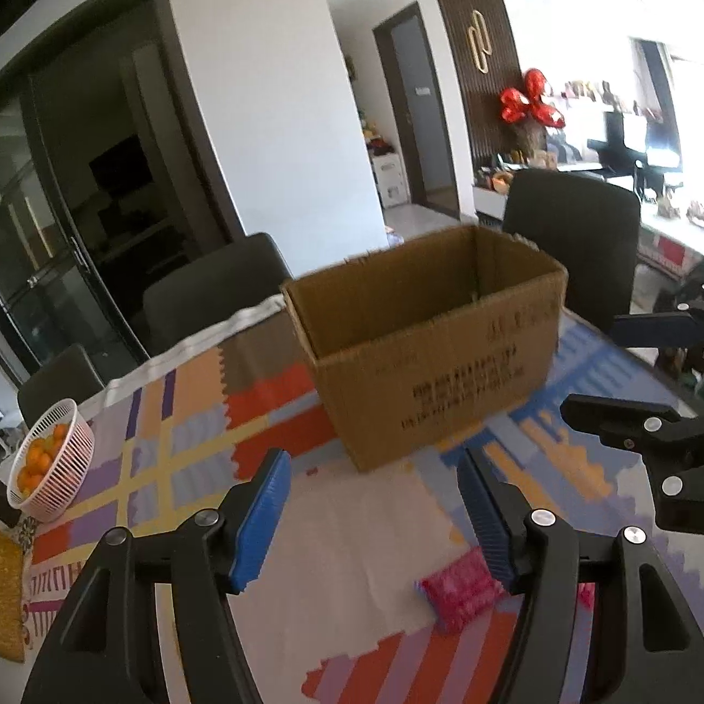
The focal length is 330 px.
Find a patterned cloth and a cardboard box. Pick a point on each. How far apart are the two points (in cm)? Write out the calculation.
Patterned cloth: at (334, 624), depth ≈ 20.9 cm
Cardboard box: at (427, 336), depth ≈ 22.6 cm
Offset across the image ≈ 23.9 cm
Depth offset = 22.6 - 20.9 = 1.7 cm
Total distance = √(offset across the image² + depth offset²) = √(23.9² + 1.7²) = 24.0 cm
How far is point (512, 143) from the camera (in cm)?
203.6
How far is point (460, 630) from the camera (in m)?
0.187
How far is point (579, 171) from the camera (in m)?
2.267
